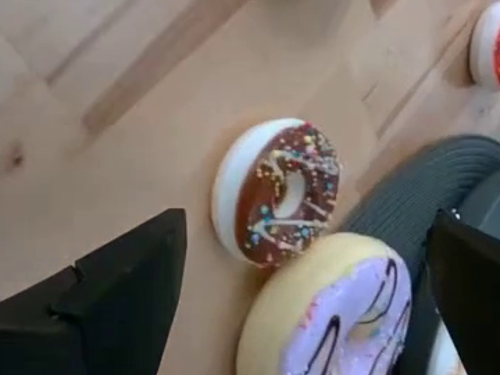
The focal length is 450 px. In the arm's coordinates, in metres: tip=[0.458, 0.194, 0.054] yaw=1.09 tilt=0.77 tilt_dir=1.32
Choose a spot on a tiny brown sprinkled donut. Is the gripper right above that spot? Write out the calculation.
Tiny brown sprinkled donut: pixel (277, 181)
Going straight down, the gripper lands at: (239, 209)
Gap right in the picture ≈ 0.012 m
Gap up in the picture ≈ 0.007 m
Picture right, in the arm's axes = (cos(yaw), sin(yaw)) = (cos(1.09), sin(1.09)) = (0.462, 0.887)
Picture up, in the arm's axes = (-sin(yaw), cos(yaw)) = (-0.887, 0.462)
Move = gap right × picture right + gap up × picture up = 0.012 × (0.462, 0.887) + 0.007 × (-0.887, 0.462) = (-0.001, 0.014) m
New position = tip + move = (0.458, 0.194) + (-0.001, 0.014) = (0.457, 0.208) m
Length of the move = √((-0.001)² + 0.014²) = 0.014 m
Lined up (within 0.02 m)? 0.014 < 0.02, so yes
